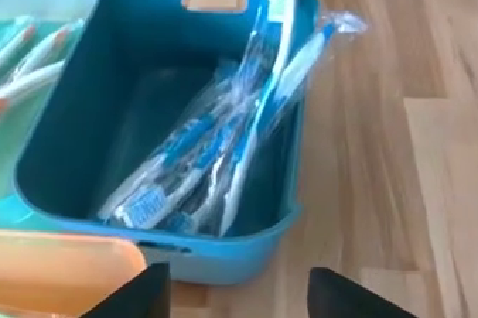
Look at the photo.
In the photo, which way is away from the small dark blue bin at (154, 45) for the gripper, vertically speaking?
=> Down.
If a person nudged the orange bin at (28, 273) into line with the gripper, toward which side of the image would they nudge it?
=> Right.
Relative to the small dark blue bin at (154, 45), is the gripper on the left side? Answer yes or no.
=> No.
